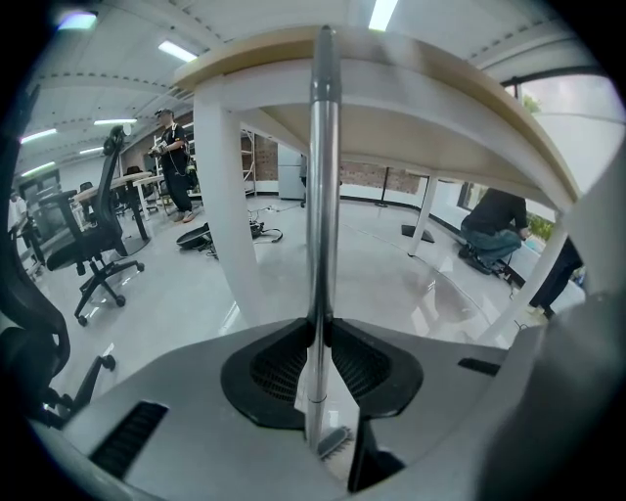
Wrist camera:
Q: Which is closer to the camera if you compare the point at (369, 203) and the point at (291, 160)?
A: point at (291, 160)
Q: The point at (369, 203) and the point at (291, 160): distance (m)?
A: 1.71
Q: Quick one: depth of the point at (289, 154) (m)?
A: 2.17
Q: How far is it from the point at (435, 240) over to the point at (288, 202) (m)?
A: 2.26
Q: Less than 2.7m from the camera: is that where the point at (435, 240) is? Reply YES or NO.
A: YES.
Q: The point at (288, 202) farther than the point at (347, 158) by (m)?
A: 1.67
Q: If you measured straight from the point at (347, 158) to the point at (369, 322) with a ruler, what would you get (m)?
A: 0.92
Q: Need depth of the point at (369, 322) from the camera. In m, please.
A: 0.58
